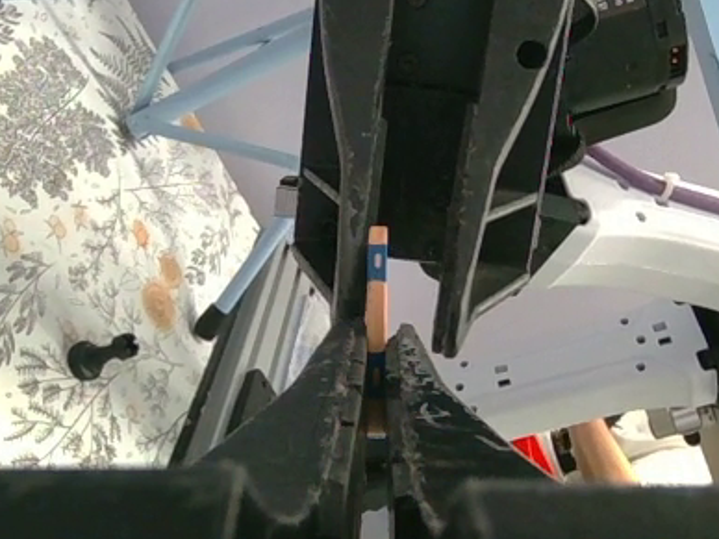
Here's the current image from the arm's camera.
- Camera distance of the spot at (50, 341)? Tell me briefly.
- About 46.2 cm.
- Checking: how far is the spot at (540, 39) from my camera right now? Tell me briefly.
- Somewhere near 19.5 cm.
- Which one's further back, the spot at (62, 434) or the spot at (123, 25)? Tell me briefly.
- The spot at (123, 25) is farther.
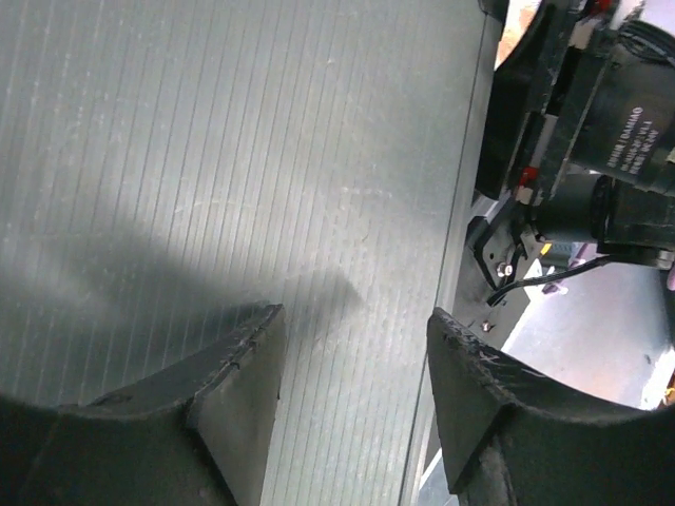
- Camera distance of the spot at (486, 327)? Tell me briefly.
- About 40.3 cm.
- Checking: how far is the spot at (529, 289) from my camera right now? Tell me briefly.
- Somewhere near 44.8 cm.
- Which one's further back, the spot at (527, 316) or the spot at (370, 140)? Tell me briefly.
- The spot at (527, 316) is farther.
